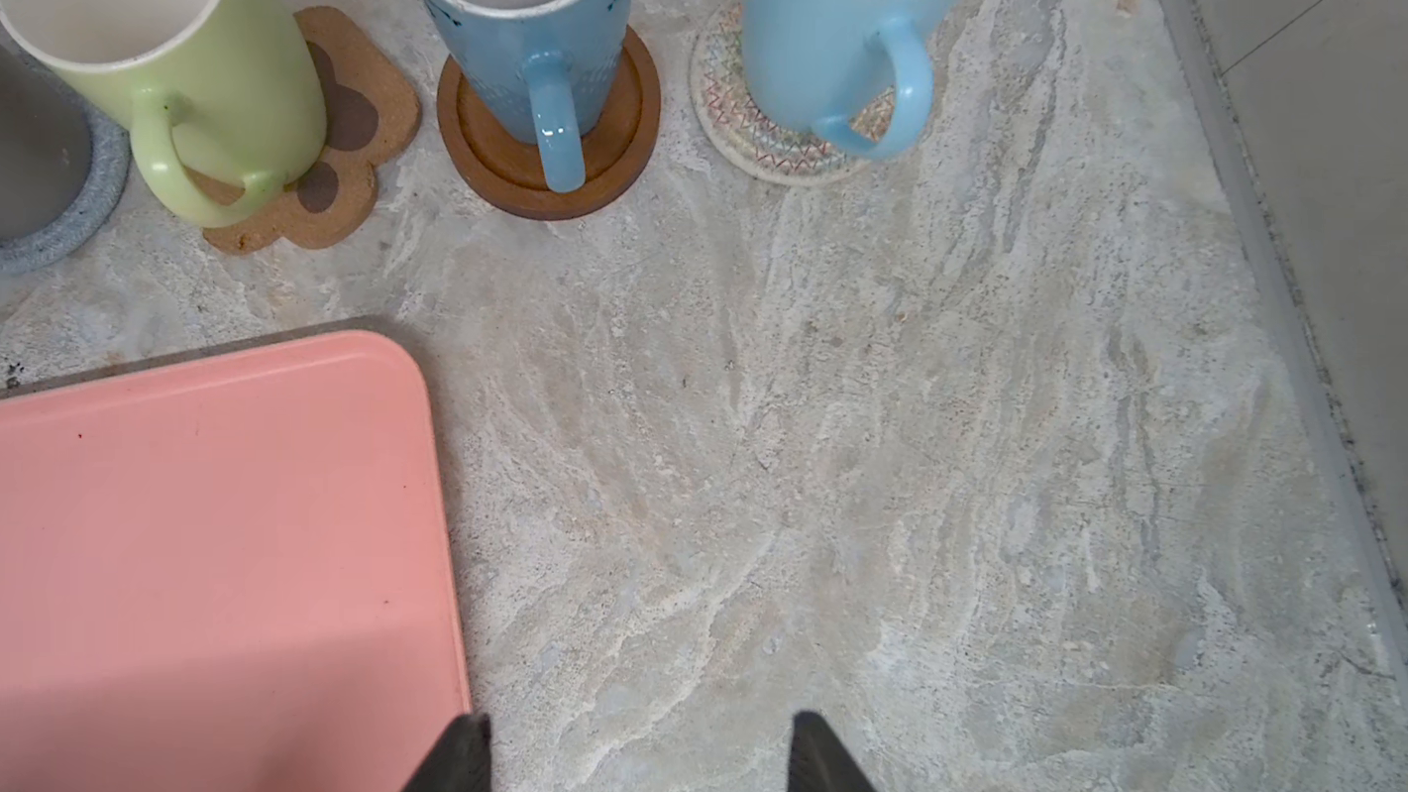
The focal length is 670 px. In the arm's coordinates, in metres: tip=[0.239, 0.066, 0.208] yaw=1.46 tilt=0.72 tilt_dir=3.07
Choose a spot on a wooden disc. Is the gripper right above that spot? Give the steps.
Wooden disc: pixel (501, 168)
Going straight down, the gripper lands at: (627, 620)
Error right in the picture ~ -0.061 m
Error up in the picture ~ 0.194 m
Picture right, in the arm's axes = (cos(yaw), sin(yaw)) = (cos(1.46), sin(1.46)) = (0.111, 0.994)
Picture up, in the arm's axes = (-sin(yaw), cos(yaw)) = (-0.994, 0.111)
Move = error right * picture right + error up * picture up = -0.061 * (0.111, 0.994) + 0.194 * (-0.994, 0.111) = (-0.200, -0.039) m
New position = tip + move = (0.239, 0.066) + (-0.200, -0.039) = (0.039, 0.027) m
Distance to move = sqrt((-0.200)**2 + (-0.039)**2) = 0.204 m
Lined up (within 0.02 m)? 0.204 >= 0.02, so no
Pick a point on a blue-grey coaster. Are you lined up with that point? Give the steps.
Blue-grey coaster: pixel (19, 255)
Going straight down, the gripper lands at: (627, 620)
Error right in the picture ~ -0.287 m
Error up in the picture ~ 0.155 m
Picture right, in the arm's axes = (cos(yaw), sin(yaw)) = (cos(1.46), sin(1.46)) = (0.111, 0.994)
Picture up, in the arm's axes = (-sin(yaw), cos(yaw)) = (-0.994, 0.111)
Move = error right * picture right + error up * picture up = -0.287 * (0.111, 0.994) + 0.155 * (-0.994, 0.111) = (-0.186, -0.268) m
New position = tip + move = (0.239, 0.066) + (-0.186, -0.268) = (0.053, -0.202) m
Distance to move = sqrt((-0.186)**2 + (-0.268)**2) = 0.326 m
Lined up (within 0.02 m)? 0.326 >= 0.02, so no
